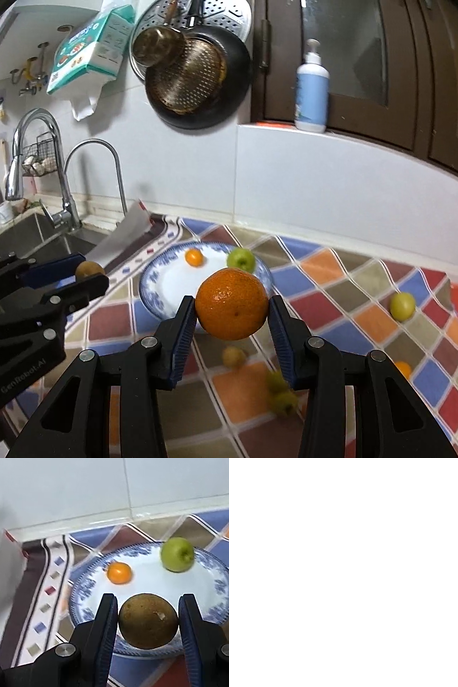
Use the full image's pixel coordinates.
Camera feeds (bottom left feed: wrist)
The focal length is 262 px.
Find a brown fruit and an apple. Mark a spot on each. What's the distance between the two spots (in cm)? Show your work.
Brown fruit: pixel (147, 620), depth ≈ 10.6 cm
Apple: pixel (177, 554), depth ≈ 35.7 cm
Gap in the image plane ≈ 4.2 cm
Depth gap = 35.7 - 10.6 = 25.1 cm
Total distance = √(gap in the image plane² + depth gap²) = √(4.2² + 25.1²) = 25.4 cm
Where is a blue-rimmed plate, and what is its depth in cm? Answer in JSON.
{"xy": [219, 586], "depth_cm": 32.9}
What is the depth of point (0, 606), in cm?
32.6
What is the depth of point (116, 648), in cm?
25.9
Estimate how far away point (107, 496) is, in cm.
43.4
